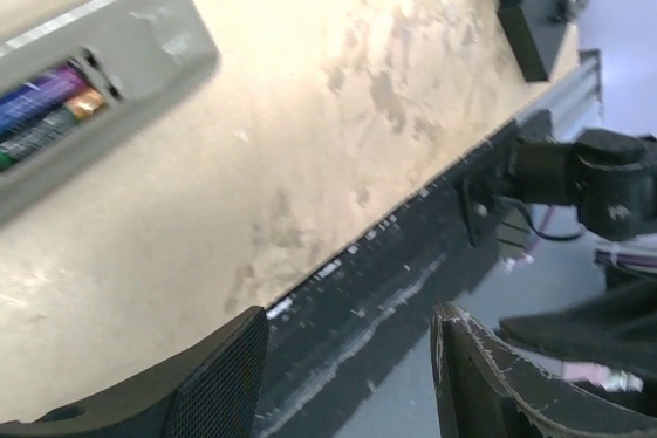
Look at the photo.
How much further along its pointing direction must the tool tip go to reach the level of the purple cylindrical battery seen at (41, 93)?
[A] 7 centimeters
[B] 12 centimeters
[A]
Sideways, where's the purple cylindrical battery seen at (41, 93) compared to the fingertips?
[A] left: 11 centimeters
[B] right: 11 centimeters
[A]
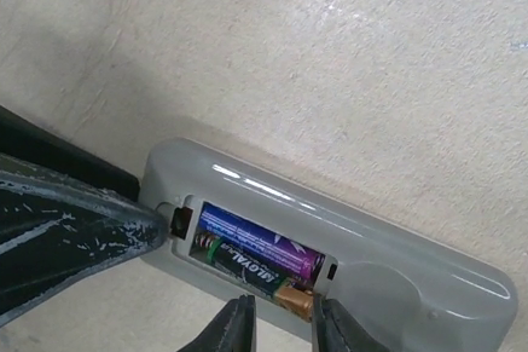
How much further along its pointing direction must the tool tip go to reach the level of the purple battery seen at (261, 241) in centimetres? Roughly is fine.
3 centimeters.
